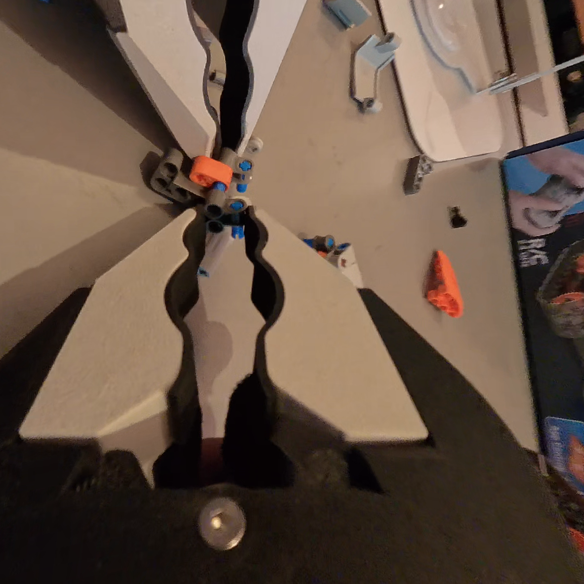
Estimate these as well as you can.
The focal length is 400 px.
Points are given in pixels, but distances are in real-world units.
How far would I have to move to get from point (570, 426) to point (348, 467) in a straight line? 14.3 inches.
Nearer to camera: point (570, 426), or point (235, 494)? Point (235, 494).
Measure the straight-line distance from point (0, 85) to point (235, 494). 5.2 inches.
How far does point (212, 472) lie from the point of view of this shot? 6.0 inches.
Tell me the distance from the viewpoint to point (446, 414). 3.0 inches.
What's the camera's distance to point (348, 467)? 2.7 inches.
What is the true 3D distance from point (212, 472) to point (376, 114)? 8.7 inches.
